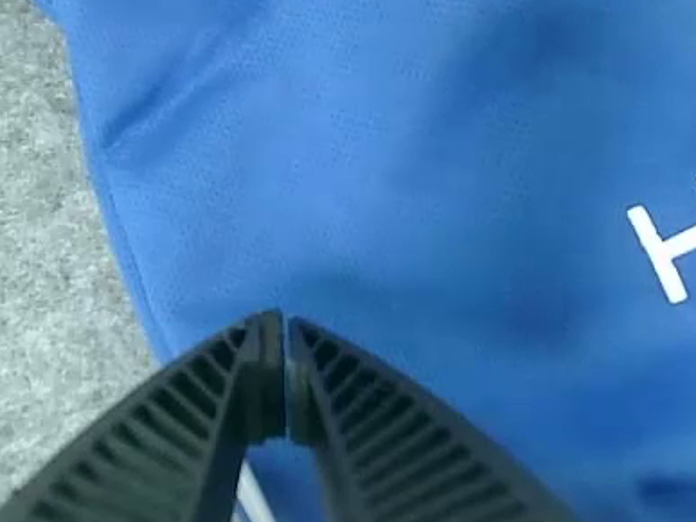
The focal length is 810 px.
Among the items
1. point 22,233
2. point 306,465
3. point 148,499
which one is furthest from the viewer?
point 22,233

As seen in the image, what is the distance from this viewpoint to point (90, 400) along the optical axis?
15.5cm

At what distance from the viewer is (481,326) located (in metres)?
0.143

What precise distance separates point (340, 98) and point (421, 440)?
0.213 feet

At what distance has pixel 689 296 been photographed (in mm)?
142

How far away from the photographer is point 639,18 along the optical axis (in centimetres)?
13.9

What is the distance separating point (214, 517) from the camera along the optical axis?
0.099 meters

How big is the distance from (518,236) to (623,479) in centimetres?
4.3

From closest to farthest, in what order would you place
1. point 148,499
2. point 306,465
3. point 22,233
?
1. point 148,499
2. point 306,465
3. point 22,233

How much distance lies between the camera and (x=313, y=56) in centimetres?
14.2

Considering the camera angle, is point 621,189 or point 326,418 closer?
point 326,418

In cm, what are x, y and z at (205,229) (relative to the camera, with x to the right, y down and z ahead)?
(-2.5, -0.6, 14.4)

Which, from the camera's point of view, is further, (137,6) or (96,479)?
(137,6)

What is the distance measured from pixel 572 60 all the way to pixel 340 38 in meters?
0.041

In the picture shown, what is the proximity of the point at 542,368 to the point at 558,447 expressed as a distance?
13 millimetres

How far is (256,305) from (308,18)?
51 mm

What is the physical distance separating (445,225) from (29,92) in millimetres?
93

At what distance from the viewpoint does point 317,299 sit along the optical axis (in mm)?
143

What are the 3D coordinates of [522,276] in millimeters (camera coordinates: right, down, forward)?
(30, 3, 142)

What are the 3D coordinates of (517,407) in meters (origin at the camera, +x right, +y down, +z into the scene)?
(0.029, 0.025, 0.141)

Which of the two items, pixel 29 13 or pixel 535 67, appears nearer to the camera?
pixel 535 67

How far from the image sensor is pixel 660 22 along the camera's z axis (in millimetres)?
138

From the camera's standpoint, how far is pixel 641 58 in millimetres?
140
